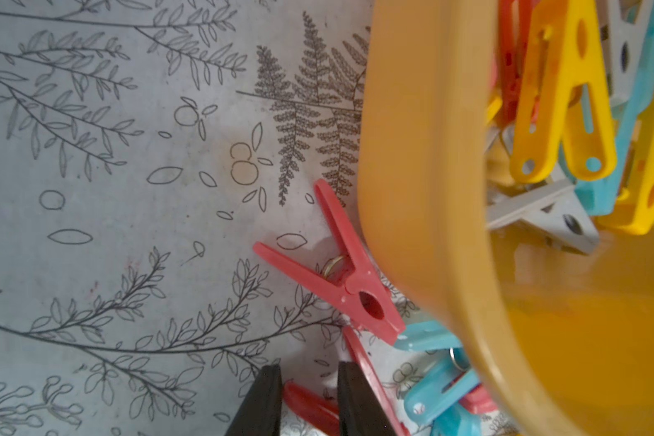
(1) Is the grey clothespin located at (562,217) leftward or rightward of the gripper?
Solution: Right for the grey clothespin located at (562,217).
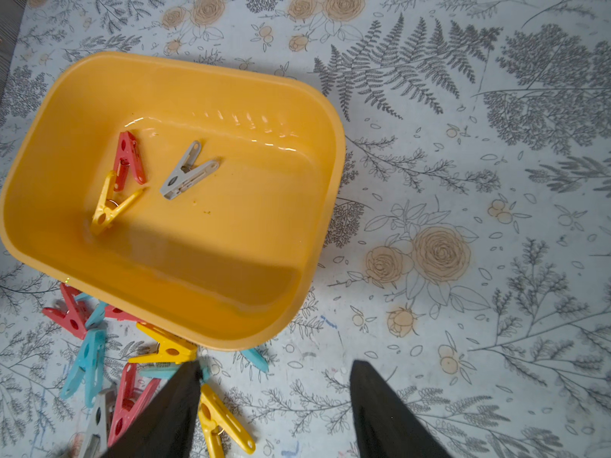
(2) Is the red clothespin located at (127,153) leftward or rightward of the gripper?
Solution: Left for the red clothespin located at (127,153).
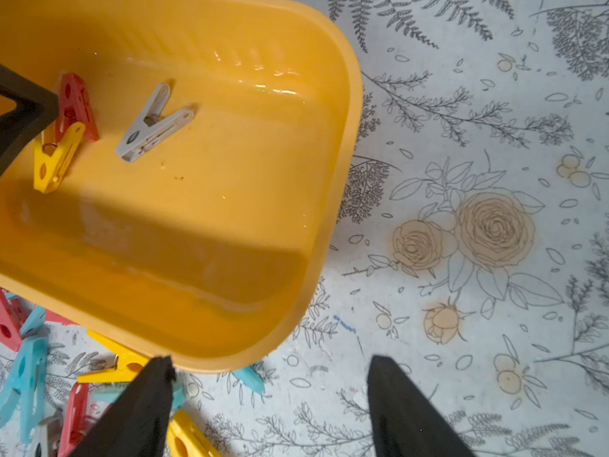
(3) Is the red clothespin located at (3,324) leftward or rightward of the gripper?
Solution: Left for the red clothespin located at (3,324).
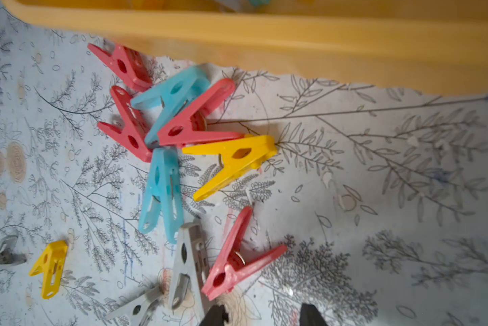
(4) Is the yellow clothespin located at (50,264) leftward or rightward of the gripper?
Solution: Left for the yellow clothespin located at (50,264).
